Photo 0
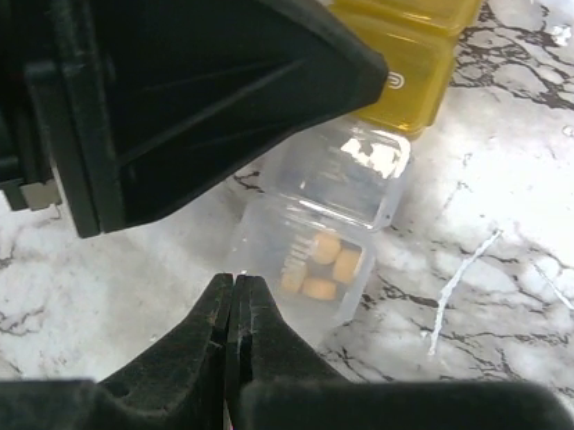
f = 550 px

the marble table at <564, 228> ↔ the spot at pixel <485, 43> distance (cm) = 6.0
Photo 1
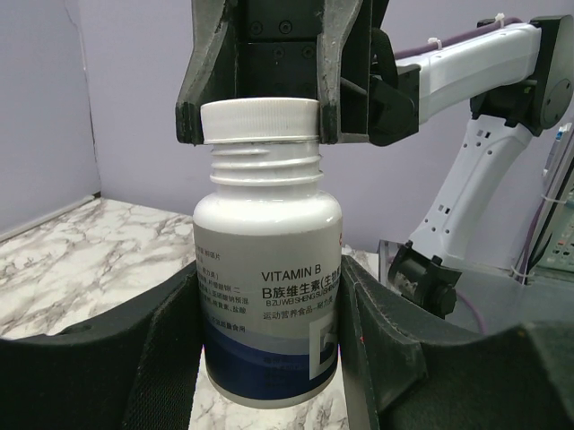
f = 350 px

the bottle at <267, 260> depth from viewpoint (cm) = 10.0
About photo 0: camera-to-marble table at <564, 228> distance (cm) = 16.3
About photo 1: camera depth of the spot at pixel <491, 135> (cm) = 42.2
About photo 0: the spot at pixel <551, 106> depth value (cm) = 16.5
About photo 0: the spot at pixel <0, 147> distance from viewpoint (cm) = 9.9
